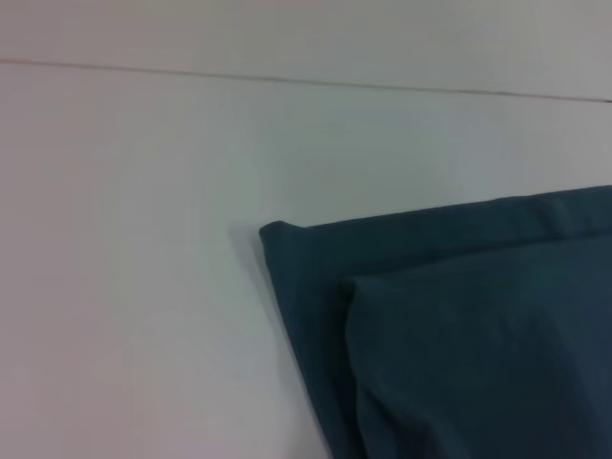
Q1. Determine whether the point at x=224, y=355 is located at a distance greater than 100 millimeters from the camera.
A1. Yes.

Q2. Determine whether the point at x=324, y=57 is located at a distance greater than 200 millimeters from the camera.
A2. Yes.

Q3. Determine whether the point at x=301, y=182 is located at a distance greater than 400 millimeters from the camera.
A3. No.

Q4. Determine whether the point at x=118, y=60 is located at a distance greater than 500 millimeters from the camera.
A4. No.

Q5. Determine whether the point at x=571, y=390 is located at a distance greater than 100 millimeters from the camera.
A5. Yes.

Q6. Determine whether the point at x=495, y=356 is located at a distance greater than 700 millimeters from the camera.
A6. No.

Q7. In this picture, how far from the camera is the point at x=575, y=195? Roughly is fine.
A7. 376 millimeters from the camera.

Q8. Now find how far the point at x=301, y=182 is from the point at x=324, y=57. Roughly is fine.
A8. Somewhere around 113 millimeters.

